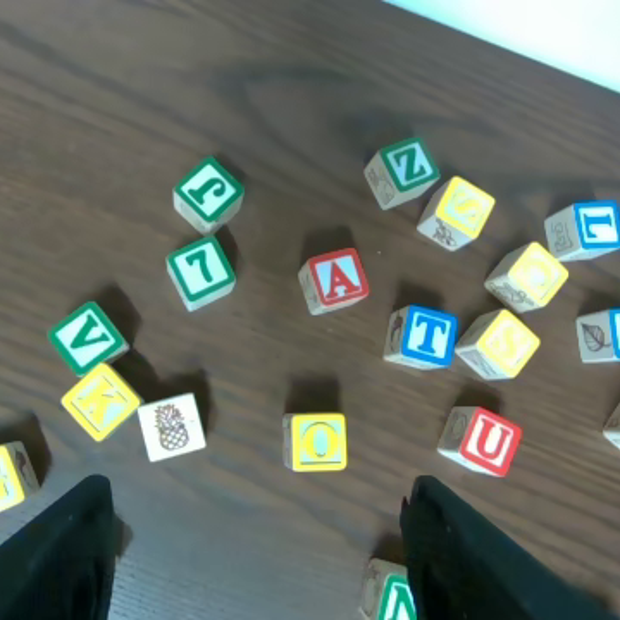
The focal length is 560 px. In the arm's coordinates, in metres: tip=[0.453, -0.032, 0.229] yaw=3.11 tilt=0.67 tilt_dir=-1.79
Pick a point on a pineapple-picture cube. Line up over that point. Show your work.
Pineapple-picture cube: at (173, 431)
Spot straight below the gripper: (196, 449)
Gap right in the picture ≈ -0.012 m
Gap up in the picture ≈ 0.009 m
Picture right, in the arm's axes = (cos(yaw), sin(yaw)) = (cos(3.11), sin(3.11)) = (-1.000, 0.032)
Picture up, in the arm's axes = (-sin(yaw), cos(yaw)) = (-0.032, -1.000)
Move = gap right * picture right + gap up * picture up = -0.012 * (-1.000, 0.032) + 0.009 * (-0.032, -1.000) = (0.012, -0.009) m
Goal = tip + move = (0.453, -0.032) + (0.012, -0.009) = (0.465, -0.041) m
Length of the move = sqrt(0.012^2 + (-0.009)^2) = 0.015 m
Already lined up (within 0.02 m)? 0.015 < 0.02, so yes
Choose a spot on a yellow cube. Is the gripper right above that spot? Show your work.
Yellow cube: at (100, 402)
Spot straight below the gripper: (196, 449)
Gap right in the picture ≈ -0.050 m
Gap up in the picture ≈ 0.023 m
Picture right, in the arm's axes = (cos(yaw), sin(yaw)) = (cos(3.11), sin(3.11)) = (-1.000, 0.032)
Picture up, in the arm's axes = (-sin(yaw), cos(yaw)) = (-0.032, -1.000)
Move = gap right * picture right + gap up * picture up = -0.050 * (-1.000, 0.032) + 0.023 * (-0.032, -1.000) = (0.049, -0.025) m
Goal = tip + move = (0.453, -0.032) + (0.049, -0.025) = (0.502, -0.057) m
Length of the move = sqrt(0.049^2 + (-0.025)^2) = 0.055 m
Lined up (within 0.02 m)? 0.055 >= 0.02, so no
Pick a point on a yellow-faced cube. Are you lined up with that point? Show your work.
Yellow-faced cube: at (314, 431)
Spot straight below the gripper: (196, 449)
Gap right in the picture ≈ 0.064 m
Gap up in the picture ≈ 0.010 m
Picture right, in the arm's axes = (cos(yaw), sin(yaw)) = (cos(3.11), sin(3.11)) = (-1.000, 0.032)
Picture up, in the arm's axes = (-sin(yaw), cos(yaw)) = (-0.032, -1.000)
Move = gap right * picture right + gap up * picture up = 0.064 * (-1.000, 0.032) + 0.010 * (-0.032, -1.000) = (-0.064, -0.008) m
Goal = tip + move = (0.453, -0.032) + (-0.064, -0.008) = (0.389, -0.040) m
Length of the move = sqrt((-0.064)^2 + (-0.008)^2) = 0.064 m
Lined up (within 0.02 m)? 0.064 >= 0.02, so no
